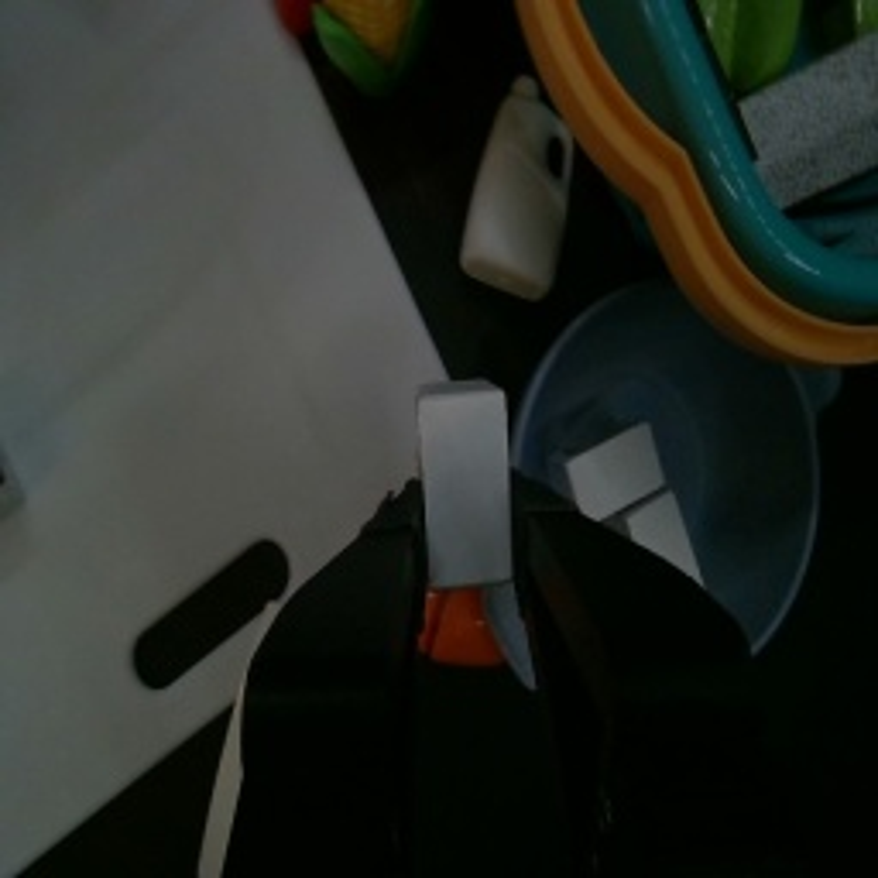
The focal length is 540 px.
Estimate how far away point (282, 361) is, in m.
0.228
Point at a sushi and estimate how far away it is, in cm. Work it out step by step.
Location: (461, 468)
Edge pixels: (424, 486), (509, 482)
Size in the image = √((509 − 424)² + (486 − 482)²) = 85 px
Real size ≈ 1.9 cm
Depth = focal length × real size ÷ size in the image = 540 × 1.9 ÷ 85 = 12.1 cm
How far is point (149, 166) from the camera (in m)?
0.234
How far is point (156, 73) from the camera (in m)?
0.235
